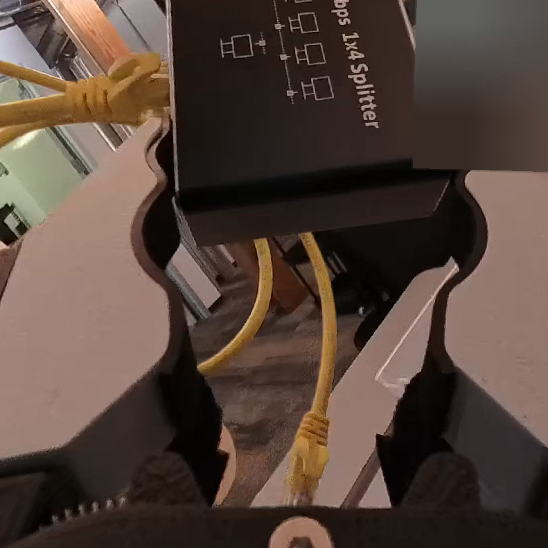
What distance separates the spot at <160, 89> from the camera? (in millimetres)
145 mm.

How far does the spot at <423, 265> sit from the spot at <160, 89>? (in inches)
43.0 in.

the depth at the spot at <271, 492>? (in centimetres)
75.7 cm.

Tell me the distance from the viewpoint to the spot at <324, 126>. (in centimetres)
12.5 cm.

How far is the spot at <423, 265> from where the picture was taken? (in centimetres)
118.0 cm.

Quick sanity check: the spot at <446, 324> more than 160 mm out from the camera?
No.

